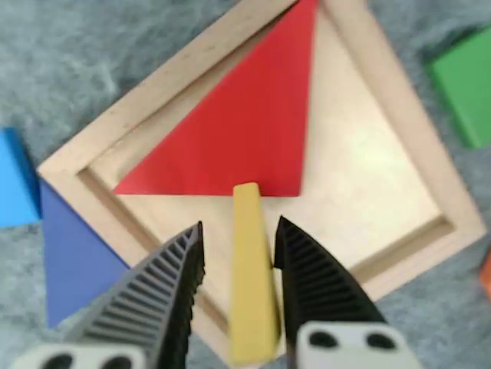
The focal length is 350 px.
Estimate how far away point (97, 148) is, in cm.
12.0
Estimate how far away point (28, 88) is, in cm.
12.0
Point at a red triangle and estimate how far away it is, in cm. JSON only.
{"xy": [245, 131], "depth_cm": 11.9}
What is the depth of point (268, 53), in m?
0.113
